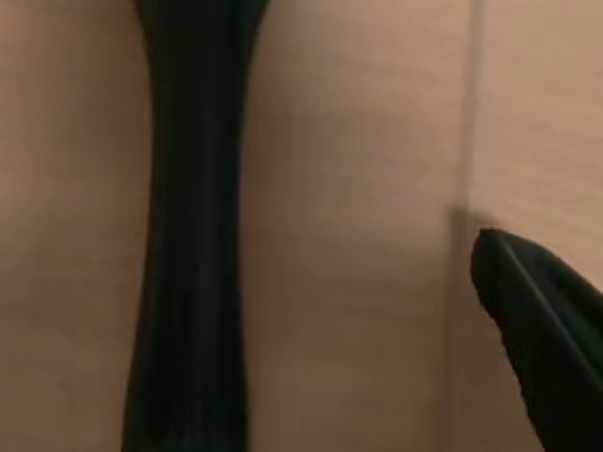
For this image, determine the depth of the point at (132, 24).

Approximately 15.4 centimeters.

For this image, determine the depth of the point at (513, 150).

Approximately 16.0 centimeters.

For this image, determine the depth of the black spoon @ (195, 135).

Approximately 13.9 centimeters.

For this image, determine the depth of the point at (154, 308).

Approximately 13.4 centimeters.

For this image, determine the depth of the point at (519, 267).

Approximately 12.2 centimeters.

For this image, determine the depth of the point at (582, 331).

Approximately 10.6 centimeters.

